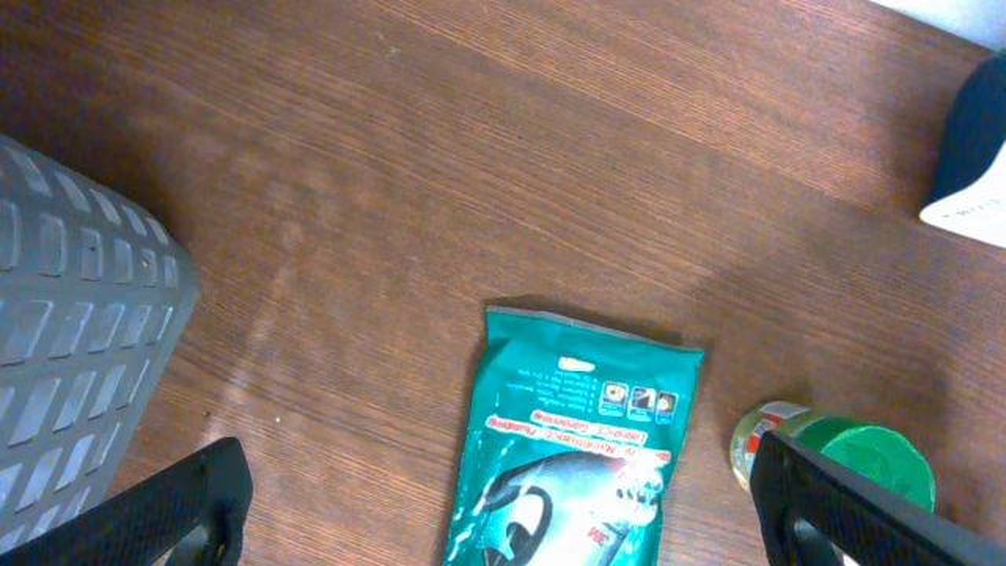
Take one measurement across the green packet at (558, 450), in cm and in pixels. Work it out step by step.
Real size ≈ 12.8 cm
Edges: (466, 433), (672, 471)
Apparent size = √((672 - 466)² + (471 - 433)²) = 209 px
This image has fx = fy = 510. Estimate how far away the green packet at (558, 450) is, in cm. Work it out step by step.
Depth = focal length × real size / apparent size = 510 × 12.8 / 209 = 31.2 cm
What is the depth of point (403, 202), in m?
0.341
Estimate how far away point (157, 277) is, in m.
0.264
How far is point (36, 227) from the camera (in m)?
0.177
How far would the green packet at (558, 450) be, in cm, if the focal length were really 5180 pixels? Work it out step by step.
Depth = focal length × real size / apparent size = 5180 × 12.8 / 209 = 317.2 cm
